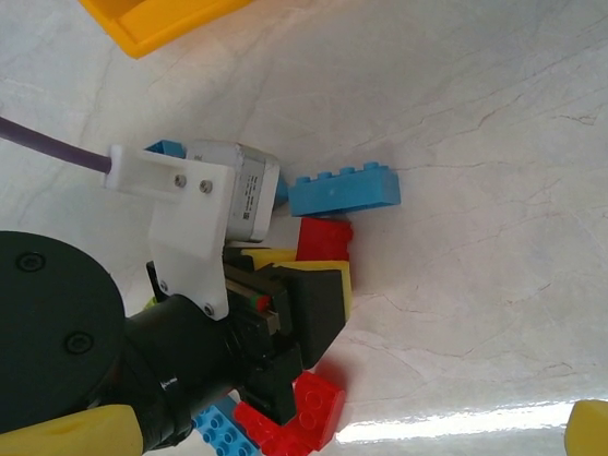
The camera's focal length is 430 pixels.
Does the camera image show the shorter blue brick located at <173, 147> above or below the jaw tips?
above
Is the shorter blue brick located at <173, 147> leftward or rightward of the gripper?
left
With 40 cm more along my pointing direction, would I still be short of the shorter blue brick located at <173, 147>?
no
